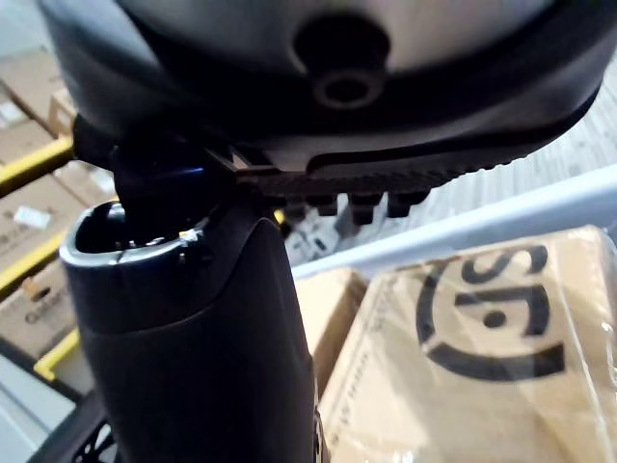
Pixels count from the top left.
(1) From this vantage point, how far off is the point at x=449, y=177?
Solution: 0.074 m
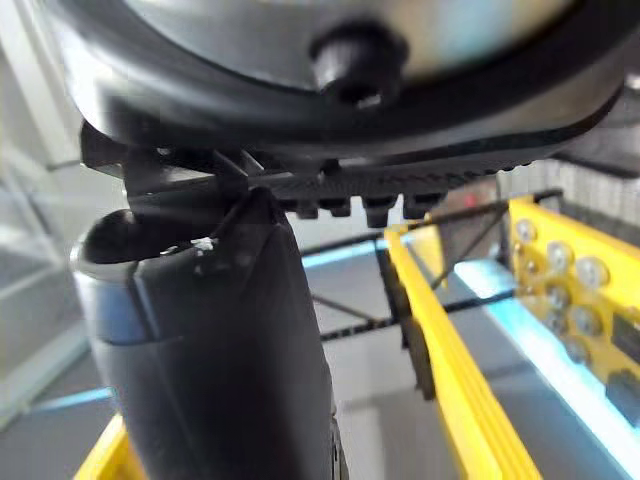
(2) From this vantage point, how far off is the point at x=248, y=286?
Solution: 0.058 m
